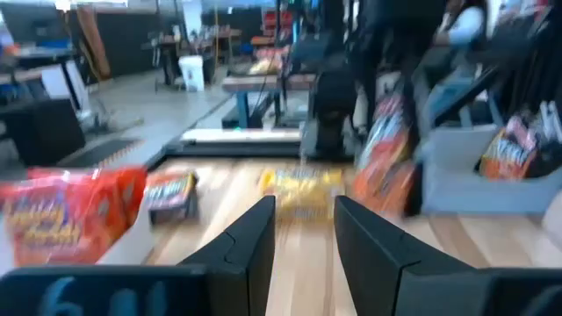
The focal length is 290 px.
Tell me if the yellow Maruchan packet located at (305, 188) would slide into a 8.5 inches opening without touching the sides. yes
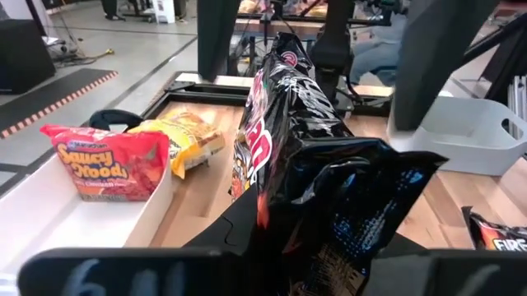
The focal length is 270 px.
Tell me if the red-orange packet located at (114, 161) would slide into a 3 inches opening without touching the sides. no
